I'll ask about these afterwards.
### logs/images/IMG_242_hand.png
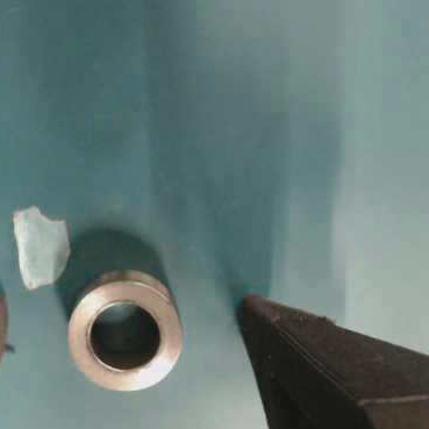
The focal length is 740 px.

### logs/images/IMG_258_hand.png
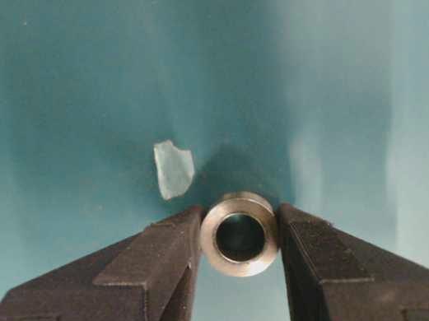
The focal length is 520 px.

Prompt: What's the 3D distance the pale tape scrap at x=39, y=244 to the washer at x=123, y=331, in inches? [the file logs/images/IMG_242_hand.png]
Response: About 1.1 inches

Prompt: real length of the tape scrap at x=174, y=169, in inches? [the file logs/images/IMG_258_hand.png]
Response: About 0.7 inches

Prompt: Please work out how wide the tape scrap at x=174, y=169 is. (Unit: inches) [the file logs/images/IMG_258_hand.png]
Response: About 0.5 inches

